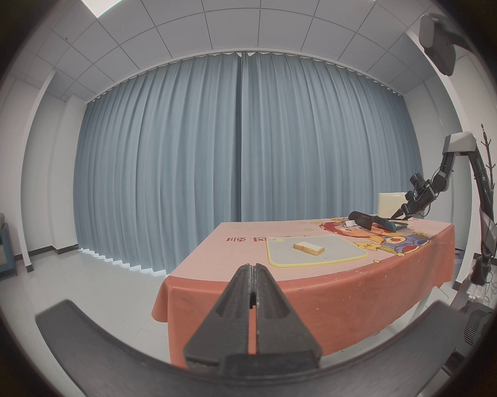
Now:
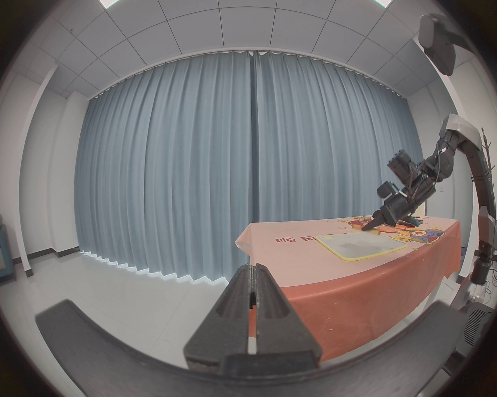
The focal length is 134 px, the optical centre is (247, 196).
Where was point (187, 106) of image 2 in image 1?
[176, 109]
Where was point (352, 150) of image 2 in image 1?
[341, 148]
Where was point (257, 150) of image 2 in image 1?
[240, 151]
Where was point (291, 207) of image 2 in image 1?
[275, 206]
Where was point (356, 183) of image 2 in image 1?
[345, 183]
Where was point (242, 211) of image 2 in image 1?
[225, 210]
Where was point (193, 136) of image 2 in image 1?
[180, 138]
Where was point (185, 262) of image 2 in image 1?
[173, 259]
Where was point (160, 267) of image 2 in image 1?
[151, 264]
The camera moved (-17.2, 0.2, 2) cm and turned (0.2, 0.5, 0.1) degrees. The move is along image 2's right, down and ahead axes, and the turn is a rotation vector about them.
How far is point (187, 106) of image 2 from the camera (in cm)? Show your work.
Same point in image 1: (176, 109)
Lens distortion: too large to triangulate
Depth ≈ 126.1 cm
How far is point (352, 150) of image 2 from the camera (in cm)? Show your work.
Same point in image 1: (341, 148)
Lens distortion: too large to triangulate
Depth ≈ 125.4 cm
